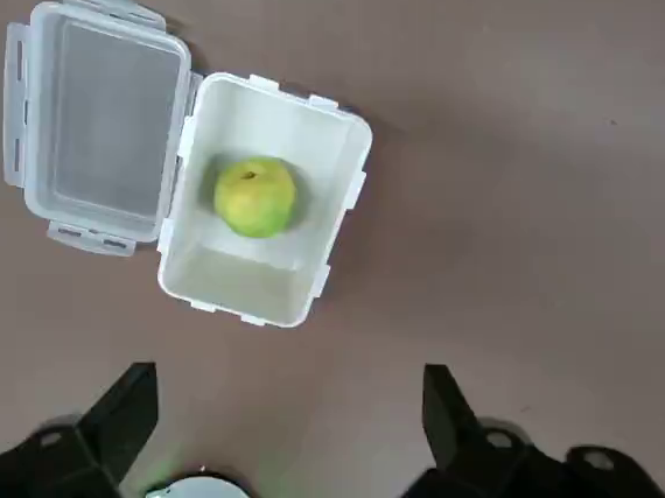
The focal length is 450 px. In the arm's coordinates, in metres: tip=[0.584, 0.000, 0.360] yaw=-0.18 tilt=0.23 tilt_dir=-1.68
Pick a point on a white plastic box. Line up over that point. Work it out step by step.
White plastic box: at (327, 161)
Going straight down, the gripper lands at: (309, 157)
Offset right in the image ~ 0.019 m
Offset up in the image ~ -0.005 m
Image right, in the arm's axes = (cos(yaw), sin(yaw)) = (cos(-0.18), sin(-0.18)) = (0.984, -0.179)
Image up, in the arm's axes = (-sin(yaw), cos(yaw)) = (0.179, 0.984)
Move = offset right * image right + offset up * image up = 0.019 * (0.984, -0.179) + (-0.005) * (0.179, 0.984) = (0.018, -0.008) m
Goal = tip + move = (0.584, 0.000) + (0.018, -0.008) = (0.602, -0.008) m
Distance to move = sqrt(0.018**2 + (-0.008)**2) = 0.01970 m
Lined up already (within 0.02 m)? 0.01970 < 0.02, so yes
